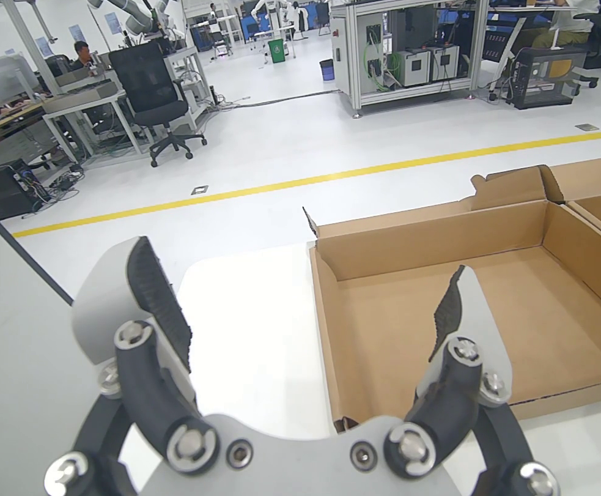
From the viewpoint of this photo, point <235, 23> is 5.83 m away.
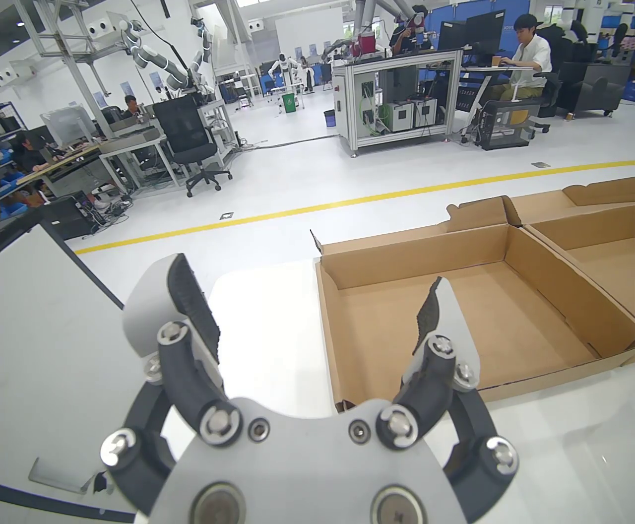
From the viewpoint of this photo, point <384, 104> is 2.83 m away.
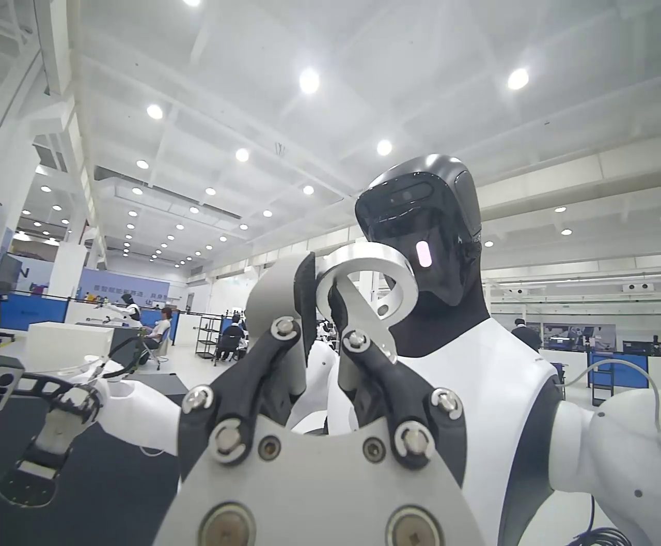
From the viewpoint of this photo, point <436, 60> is 3.18 m away.
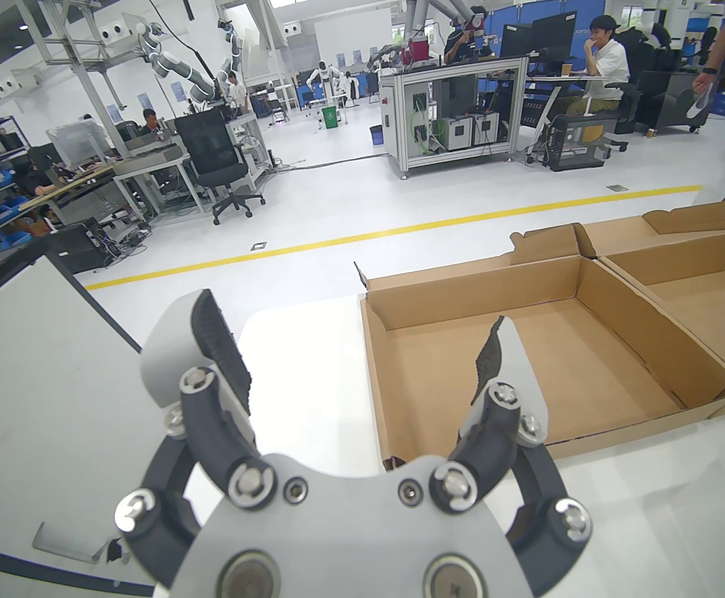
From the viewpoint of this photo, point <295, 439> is 0.31 m away.
